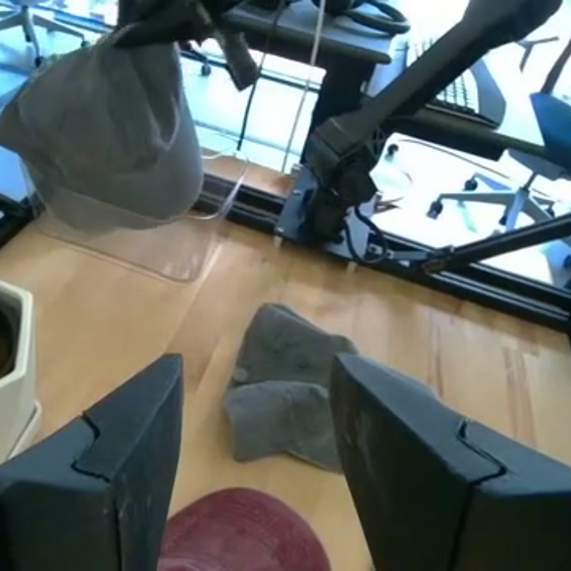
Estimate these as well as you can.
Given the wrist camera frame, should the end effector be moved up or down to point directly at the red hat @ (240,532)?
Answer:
down
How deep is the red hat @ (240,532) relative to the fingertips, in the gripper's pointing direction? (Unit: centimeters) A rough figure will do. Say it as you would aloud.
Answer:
twenty centimetres
